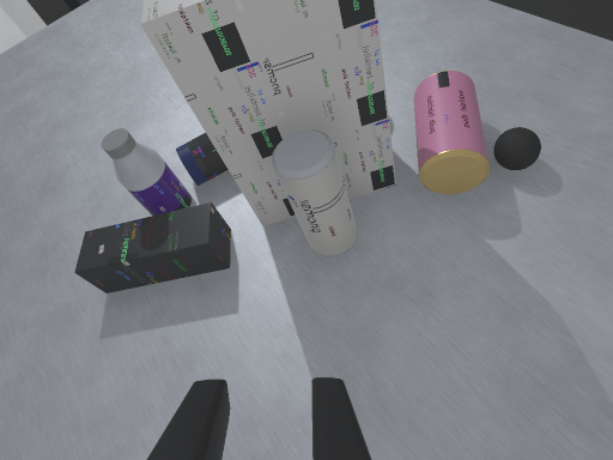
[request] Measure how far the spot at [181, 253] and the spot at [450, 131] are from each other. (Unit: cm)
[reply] 29.1
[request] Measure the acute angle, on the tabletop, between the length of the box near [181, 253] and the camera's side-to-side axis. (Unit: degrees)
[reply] 5
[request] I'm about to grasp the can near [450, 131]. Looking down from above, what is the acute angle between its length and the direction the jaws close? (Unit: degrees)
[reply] 84
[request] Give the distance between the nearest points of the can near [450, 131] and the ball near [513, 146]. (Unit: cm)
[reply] 1.1
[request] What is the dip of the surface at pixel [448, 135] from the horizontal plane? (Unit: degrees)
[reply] 7
